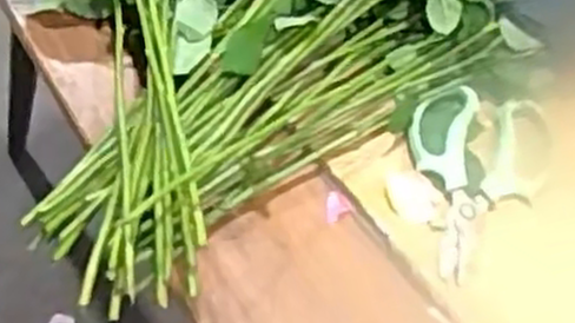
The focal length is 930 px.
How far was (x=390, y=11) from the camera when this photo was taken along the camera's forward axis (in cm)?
72.6

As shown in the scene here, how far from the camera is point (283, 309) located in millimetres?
622

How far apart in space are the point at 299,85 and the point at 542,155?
18.2cm

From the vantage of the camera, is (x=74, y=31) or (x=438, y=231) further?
(x=74, y=31)

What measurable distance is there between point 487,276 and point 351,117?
0.149 meters

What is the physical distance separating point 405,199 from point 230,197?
123 mm

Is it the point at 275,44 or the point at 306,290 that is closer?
the point at 306,290

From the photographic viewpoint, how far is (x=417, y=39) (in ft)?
2.397

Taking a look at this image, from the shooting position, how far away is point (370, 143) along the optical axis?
27.38 inches

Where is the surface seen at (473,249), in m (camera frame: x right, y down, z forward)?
(0.124, 0.058, 0.650)

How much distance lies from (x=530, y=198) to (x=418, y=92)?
11.2cm

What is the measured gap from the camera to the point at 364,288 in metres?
0.634

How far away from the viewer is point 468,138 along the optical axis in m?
0.713

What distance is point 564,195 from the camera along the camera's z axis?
2.214 ft

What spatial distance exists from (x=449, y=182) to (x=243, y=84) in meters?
0.164

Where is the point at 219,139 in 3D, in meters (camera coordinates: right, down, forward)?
(-0.049, -0.016, 0.671)

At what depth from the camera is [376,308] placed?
0.627 metres

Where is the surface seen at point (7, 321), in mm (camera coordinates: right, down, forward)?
(-420, 240, 1382)

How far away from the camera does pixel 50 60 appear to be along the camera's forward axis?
74.5cm

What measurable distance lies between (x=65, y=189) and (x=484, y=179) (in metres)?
0.298
